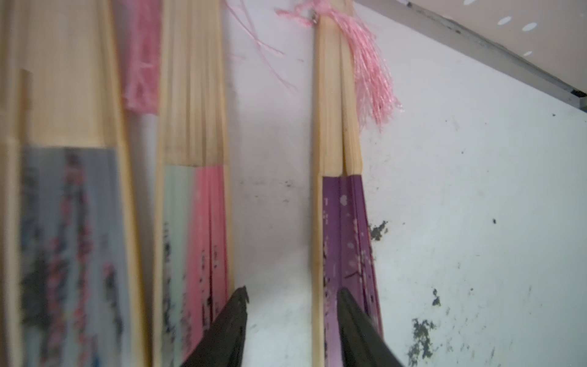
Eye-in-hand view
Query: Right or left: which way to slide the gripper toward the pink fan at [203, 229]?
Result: Left.
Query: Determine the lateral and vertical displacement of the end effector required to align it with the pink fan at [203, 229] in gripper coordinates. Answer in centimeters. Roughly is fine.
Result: 4 cm to the left, then 3 cm up.
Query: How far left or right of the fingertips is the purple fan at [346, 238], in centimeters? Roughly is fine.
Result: 3 cm to the right.
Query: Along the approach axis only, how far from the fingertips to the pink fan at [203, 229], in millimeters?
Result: About 10 mm.
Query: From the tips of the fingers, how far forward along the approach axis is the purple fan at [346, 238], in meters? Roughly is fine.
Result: About 0.03 m.
